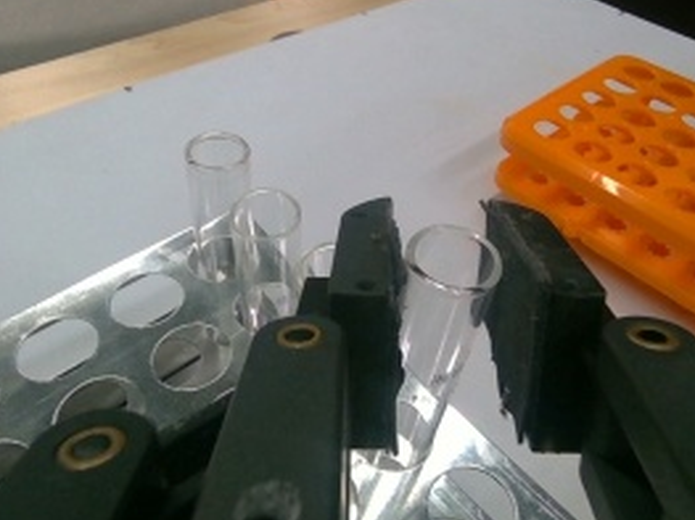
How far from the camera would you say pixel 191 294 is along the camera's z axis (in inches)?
6.04

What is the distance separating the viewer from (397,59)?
0.40m

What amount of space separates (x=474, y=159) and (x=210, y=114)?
6.27 inches

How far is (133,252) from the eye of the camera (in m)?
0.26

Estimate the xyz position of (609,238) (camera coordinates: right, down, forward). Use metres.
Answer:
(0.118, -0.009, 0.251)

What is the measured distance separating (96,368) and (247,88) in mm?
266

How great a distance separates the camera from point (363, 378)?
0.08 meters

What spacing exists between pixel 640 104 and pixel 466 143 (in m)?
0.10

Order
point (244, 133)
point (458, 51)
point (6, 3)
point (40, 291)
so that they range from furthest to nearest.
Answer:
point (6, 3) > point (458, 51) > point (244, 133) > point (40, 291)

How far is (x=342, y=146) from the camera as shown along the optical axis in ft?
1.07

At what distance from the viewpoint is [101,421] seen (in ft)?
0.21

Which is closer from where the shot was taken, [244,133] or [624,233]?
[624,233]

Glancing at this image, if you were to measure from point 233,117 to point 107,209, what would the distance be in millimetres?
99

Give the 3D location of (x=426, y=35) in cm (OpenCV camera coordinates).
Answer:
(6.1, -17.3, 43.1)

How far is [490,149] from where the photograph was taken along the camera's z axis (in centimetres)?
33.1

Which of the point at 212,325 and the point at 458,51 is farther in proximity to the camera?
the point at 458,51

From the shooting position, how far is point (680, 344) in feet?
0.22
